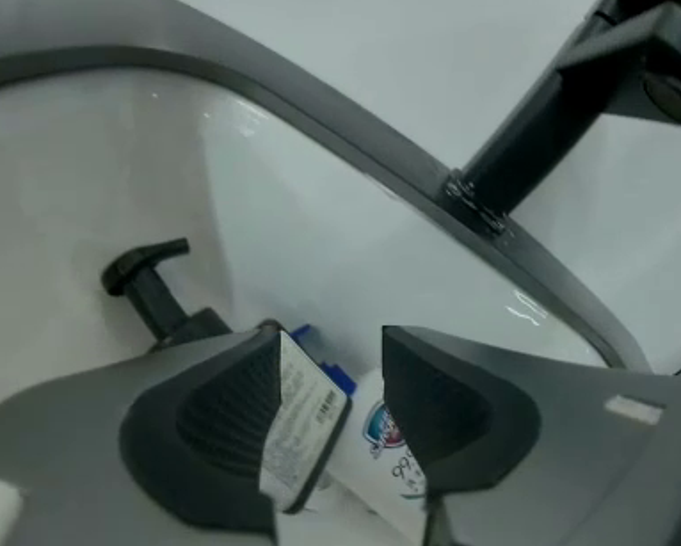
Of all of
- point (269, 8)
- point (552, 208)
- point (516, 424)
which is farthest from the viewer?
point (552, 208)

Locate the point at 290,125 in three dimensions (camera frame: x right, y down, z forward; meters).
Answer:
(-0.029, -0.083, 0.135)

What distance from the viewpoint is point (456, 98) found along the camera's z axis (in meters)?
0.185

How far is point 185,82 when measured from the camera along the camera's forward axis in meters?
0.115

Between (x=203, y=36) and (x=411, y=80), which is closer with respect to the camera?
(x=203, y=36)

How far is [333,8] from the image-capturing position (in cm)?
15.4

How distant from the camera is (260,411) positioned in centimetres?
9.4

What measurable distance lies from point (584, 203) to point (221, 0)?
41.7 centimetres

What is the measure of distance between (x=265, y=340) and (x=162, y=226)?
0.323 ft

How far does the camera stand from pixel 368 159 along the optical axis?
141mm

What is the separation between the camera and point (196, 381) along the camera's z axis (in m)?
0.062

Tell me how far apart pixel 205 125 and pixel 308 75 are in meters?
0.111

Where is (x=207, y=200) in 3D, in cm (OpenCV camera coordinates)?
(-8.5, -4.3, 15.4)

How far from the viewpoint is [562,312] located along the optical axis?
17.7 cm

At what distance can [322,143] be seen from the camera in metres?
0.139

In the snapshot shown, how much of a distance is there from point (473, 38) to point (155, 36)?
0.236 meters

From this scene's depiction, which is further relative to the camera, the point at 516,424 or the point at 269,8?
the point at 269,8

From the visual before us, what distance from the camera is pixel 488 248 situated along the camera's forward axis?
0.519 feet

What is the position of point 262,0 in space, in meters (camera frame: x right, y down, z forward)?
(-0.072, -0.239, 0.156)

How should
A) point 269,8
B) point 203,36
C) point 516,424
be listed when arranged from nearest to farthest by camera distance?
point 516,424
point 203,36
point 269,8

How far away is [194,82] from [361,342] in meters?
0.195

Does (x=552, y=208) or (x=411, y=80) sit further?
(x=552, y=208)

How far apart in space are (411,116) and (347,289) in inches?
6.22
